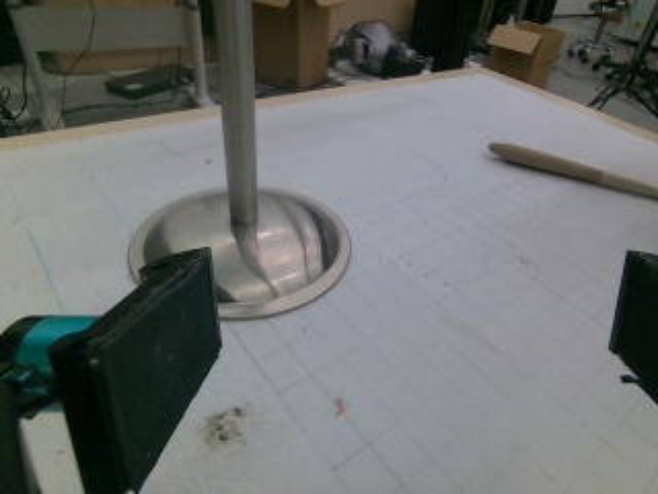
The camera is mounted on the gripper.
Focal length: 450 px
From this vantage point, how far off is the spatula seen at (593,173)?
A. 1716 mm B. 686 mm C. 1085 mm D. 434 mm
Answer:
D
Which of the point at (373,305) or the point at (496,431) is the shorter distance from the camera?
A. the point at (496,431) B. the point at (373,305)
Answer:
A
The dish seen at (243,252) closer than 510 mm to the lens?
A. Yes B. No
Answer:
A
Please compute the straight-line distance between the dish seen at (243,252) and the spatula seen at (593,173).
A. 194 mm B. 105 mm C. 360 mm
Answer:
C
